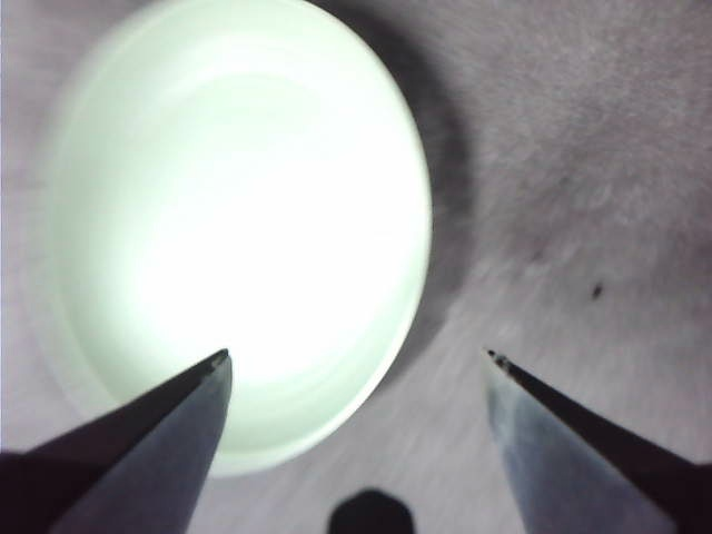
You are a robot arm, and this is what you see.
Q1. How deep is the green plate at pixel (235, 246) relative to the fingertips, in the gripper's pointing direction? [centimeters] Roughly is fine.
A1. ~11 cm

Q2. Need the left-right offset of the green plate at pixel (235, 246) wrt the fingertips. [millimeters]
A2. Left by 60 mm

